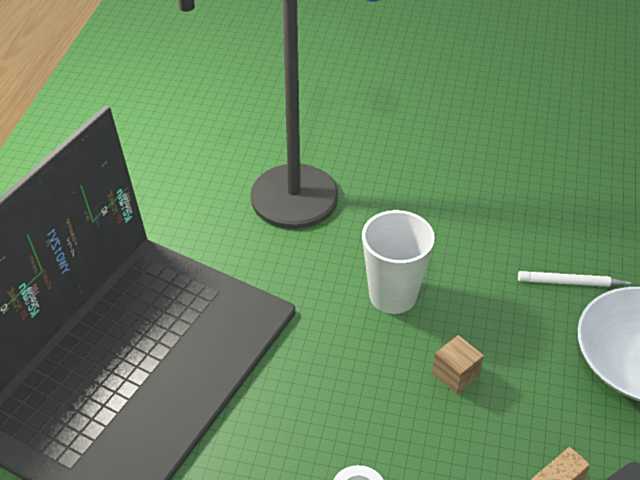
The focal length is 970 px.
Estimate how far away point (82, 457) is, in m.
0.967
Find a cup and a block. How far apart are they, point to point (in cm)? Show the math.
Cup: pixel (396, 243), depth ≈ 110.9 cm
Block: pixel (457, 364), depth ≈ 101.5 cm
Offset across the image ≈ 13.8 cm
Depth offset = 110.9 - 101.5 = 9.4 cm
Distance = √(offset across the image² + depth offset²) = √(13.8² + 9.4²) = 16.7 cm
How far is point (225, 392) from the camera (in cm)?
102.0
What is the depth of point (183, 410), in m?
1.005
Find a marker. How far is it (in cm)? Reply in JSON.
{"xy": [569, 279], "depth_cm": 113.2}
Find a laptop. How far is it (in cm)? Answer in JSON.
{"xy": [111, 325], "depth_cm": 108.0}
